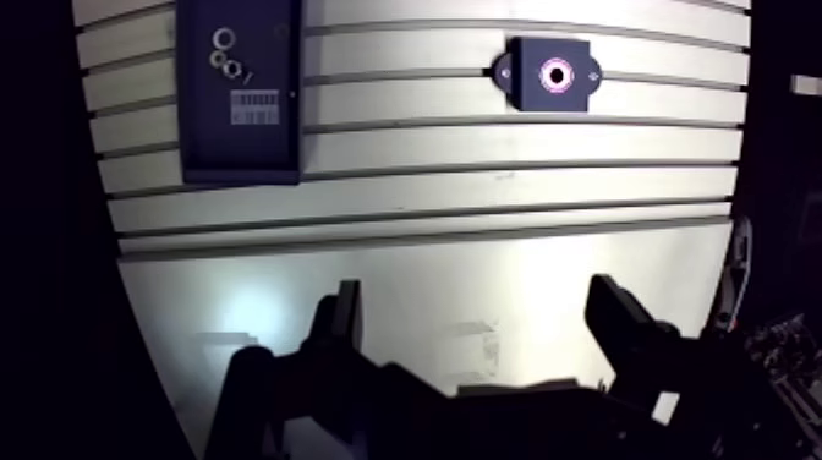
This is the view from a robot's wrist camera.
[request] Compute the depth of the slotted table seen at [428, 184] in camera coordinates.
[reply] Relative to the camera, the slotted table seen at [428, 184] sits at a depth of 0.492 meters.
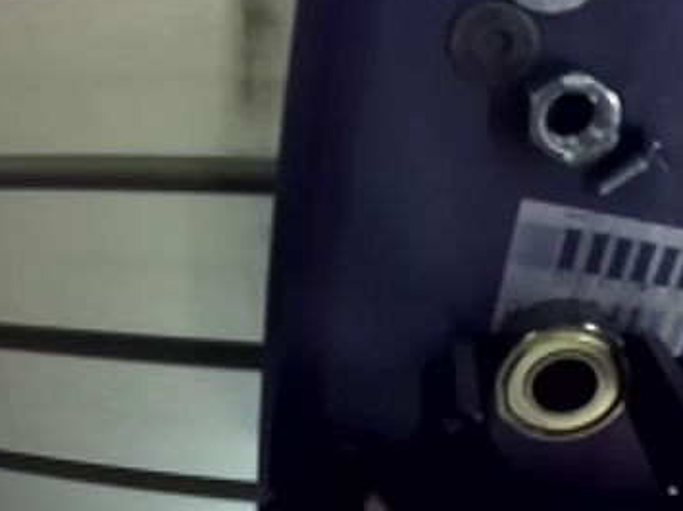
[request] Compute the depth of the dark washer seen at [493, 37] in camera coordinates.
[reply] Relative to the camera, the dark washer seen at [493, 37] sits at a depth of 0.142 meters.
